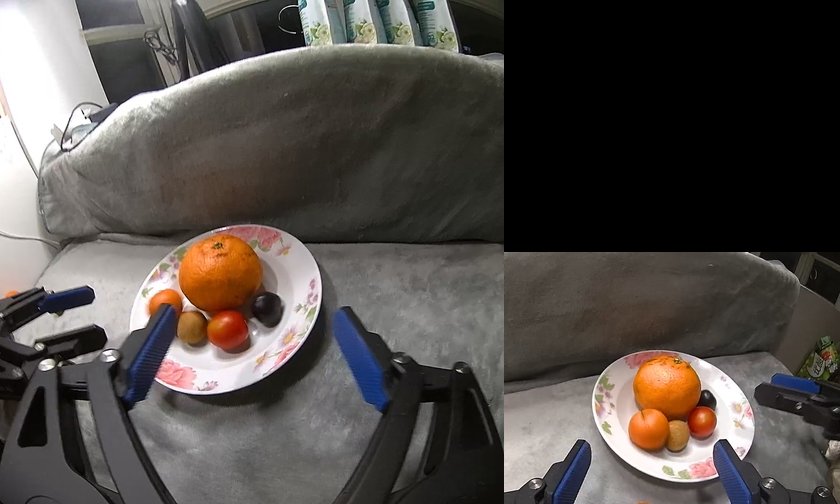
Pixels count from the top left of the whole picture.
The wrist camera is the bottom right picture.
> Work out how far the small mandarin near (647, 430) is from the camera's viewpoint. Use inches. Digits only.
7.0
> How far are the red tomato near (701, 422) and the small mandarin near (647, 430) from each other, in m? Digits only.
0.060
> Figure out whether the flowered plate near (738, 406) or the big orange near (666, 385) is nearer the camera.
big orange
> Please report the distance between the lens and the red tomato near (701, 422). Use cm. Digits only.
20.3
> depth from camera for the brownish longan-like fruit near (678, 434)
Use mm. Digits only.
189
